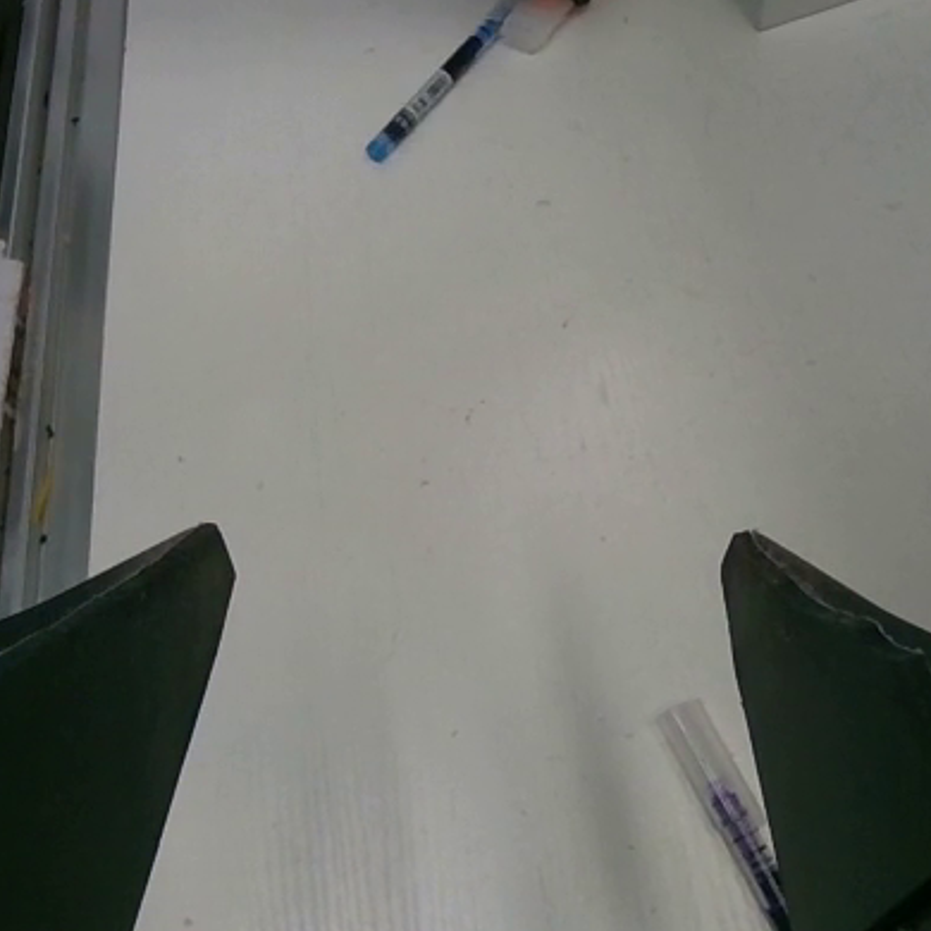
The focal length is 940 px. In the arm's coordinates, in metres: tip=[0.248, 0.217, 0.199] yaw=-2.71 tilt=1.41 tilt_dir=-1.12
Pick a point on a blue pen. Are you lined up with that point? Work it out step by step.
Blue pen: pixel (483, 37)
Going straight down, the gripper lands at: (536, 775)
Gap right in the image ≈ -0.025 m
Gap up in the image ≈ 0.354 m
Image right, in the arm's axes = (cos(yaw), sin(yaw)) = (cos(-2.71), sin(-2.71)) = (-0.908, -0.418)
Image up, in the arm's axes = (-sin(yaw), cos(yaw)) = (0.418, -0.908)
Move = gap right * image right + gap up * image up = -0.025 * (-0.908, -0.418) + 0.354 * (0.418, -0.908) = (0.171, -0.311) m
New position = tip + move = (0.248, 0.217) + (0.171, -0.311) = (0.419, -0.094) m
Distance to move = sqrt(0.171^2 + (-0.311)^2) = 0.355 m
Lined up (within 0.02 m)? 0.355 >= 0.02, so no
